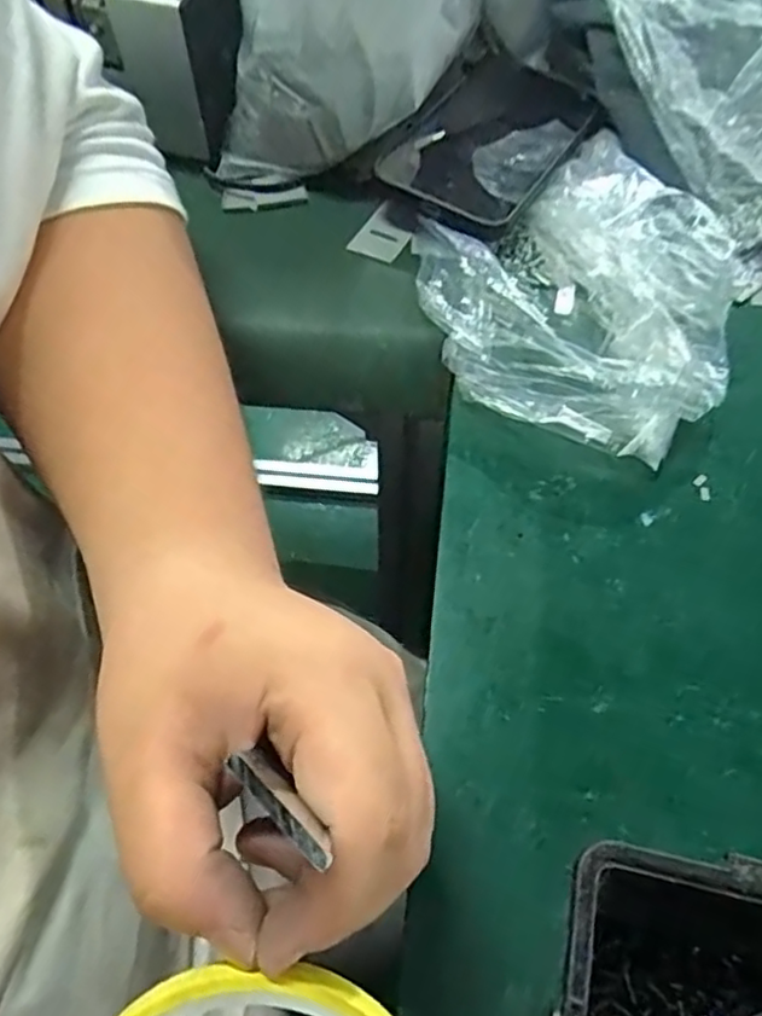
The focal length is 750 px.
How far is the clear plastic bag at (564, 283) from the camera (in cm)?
34.7
